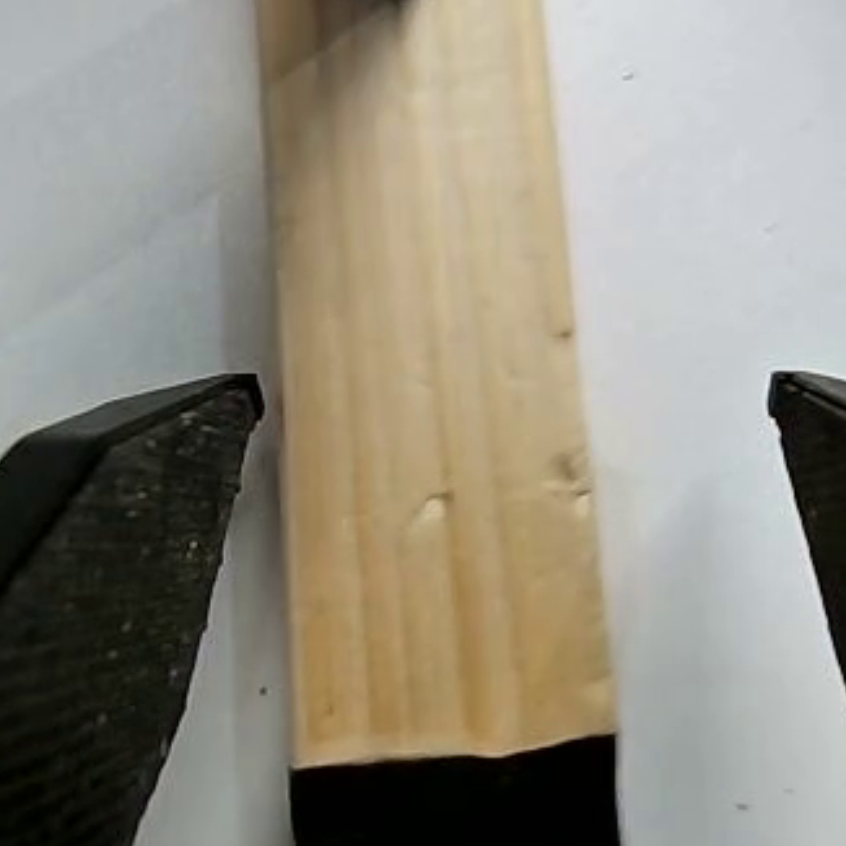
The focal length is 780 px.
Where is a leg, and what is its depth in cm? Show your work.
Location: (429, 291)
Endpoints: (280, 303), (567, 288)
Size in the image = √((567 − 280)² + (303 − 288)²) = 287 px
True size ≈ 3.5 cm
Depth = focal length × true size ÷ size in the image = 780 × 3.5 ÷ 287 = 9.5 cm
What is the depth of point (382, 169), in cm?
9.8
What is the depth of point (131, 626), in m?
0.073
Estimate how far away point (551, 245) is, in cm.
9.6
